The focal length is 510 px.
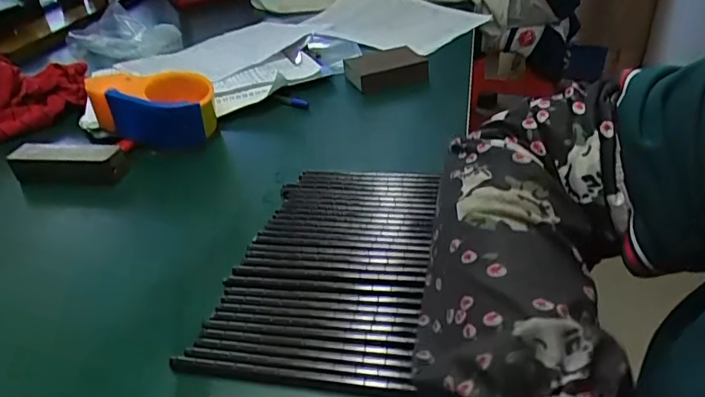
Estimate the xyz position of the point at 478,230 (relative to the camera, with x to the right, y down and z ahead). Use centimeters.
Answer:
(6.1, 1.6, 24.6)

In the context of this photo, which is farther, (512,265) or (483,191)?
(483,191)

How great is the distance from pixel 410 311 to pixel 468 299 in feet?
0.371

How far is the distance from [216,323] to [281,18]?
74.5cm

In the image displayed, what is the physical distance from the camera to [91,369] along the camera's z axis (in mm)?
357

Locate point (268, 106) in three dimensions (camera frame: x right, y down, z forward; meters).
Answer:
(-0.110, -0.120, 0.659)

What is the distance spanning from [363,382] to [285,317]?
0.075 m

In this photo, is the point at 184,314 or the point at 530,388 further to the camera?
the point at 184,314

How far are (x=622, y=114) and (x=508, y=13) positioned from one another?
0.870m

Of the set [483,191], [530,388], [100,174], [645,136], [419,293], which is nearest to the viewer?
[530,388]

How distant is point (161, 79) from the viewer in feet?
1.926

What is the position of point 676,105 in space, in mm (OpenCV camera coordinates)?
(143, -41, 224)

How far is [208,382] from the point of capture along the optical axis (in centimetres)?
32.2

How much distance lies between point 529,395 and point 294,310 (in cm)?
19.5

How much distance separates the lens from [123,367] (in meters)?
0.359

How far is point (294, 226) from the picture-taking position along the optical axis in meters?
0.433

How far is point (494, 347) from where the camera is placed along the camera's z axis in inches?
8.01

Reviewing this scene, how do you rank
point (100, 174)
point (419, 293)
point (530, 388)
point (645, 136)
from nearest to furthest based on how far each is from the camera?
point (530, 388)
point (645, 136)
point (419, 293)
point (100, 174)

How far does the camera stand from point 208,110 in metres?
0.588

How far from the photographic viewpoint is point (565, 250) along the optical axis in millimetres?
237

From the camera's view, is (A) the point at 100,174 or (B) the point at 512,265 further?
(A) the point at 100,174

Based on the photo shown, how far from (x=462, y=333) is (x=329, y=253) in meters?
0.182

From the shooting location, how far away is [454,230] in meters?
0.260
